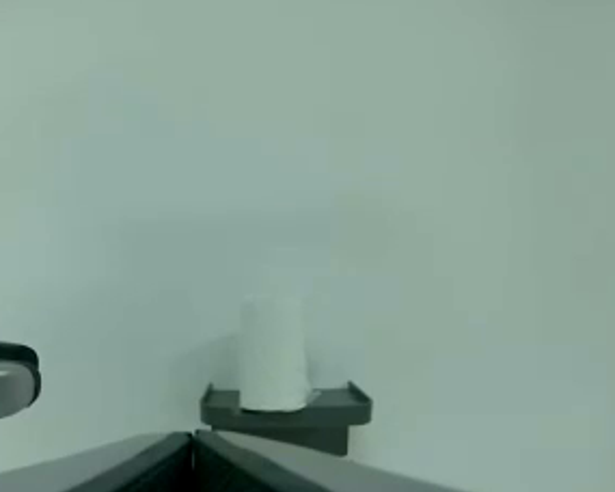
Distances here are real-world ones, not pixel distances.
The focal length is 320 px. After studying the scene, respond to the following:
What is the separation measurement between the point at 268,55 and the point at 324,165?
0.19 metres

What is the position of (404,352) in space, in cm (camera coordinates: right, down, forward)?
(11.9, 12.3, 39.1)

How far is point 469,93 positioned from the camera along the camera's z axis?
0.48 meters

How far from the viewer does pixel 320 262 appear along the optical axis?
394 mm

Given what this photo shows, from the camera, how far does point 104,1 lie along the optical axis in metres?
0.43

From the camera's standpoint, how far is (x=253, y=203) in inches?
15.56

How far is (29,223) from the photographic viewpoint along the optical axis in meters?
0.34

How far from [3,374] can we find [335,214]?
36.9 cm

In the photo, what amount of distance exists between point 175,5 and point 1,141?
0.37 m

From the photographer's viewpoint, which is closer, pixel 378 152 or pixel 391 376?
pixel 391 376

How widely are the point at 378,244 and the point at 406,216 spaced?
0.05 meters

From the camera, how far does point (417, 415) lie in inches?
15.04

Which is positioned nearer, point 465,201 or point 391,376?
point 391,376

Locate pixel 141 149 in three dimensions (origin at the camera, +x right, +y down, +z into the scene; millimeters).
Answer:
(-213, -134, 387)

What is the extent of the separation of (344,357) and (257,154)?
267mm

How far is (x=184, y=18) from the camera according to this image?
0.44 metres

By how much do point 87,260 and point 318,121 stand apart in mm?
354

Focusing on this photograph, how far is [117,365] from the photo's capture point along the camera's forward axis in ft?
1.10

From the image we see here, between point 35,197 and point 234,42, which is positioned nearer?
point 35,197

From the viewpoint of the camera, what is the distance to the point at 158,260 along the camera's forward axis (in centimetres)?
36.4

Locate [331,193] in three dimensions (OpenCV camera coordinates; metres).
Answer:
(0.030, -0.065, 0.413)
